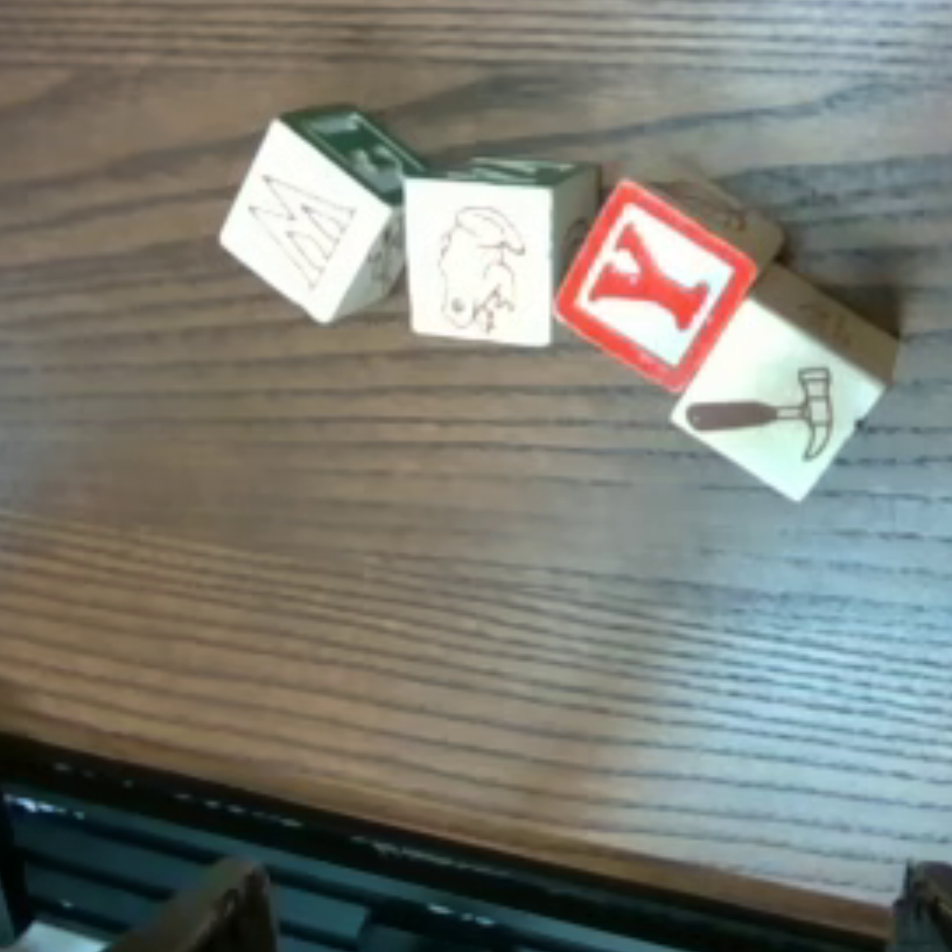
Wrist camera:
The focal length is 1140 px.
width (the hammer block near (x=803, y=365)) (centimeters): 3
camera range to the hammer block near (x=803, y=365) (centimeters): 20
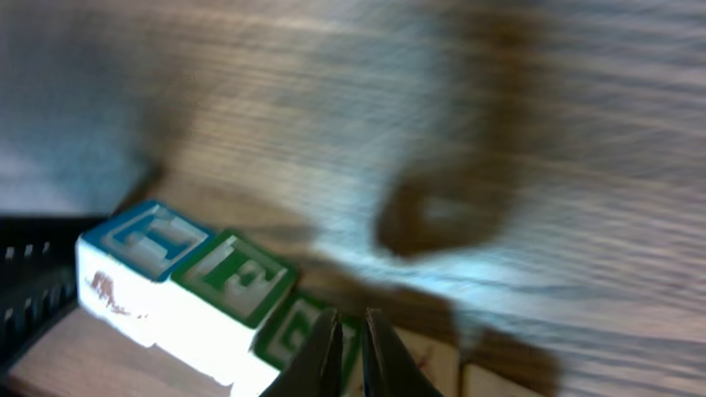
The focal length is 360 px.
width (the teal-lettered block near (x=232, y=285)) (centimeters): 3
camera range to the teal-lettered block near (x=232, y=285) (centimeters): 11
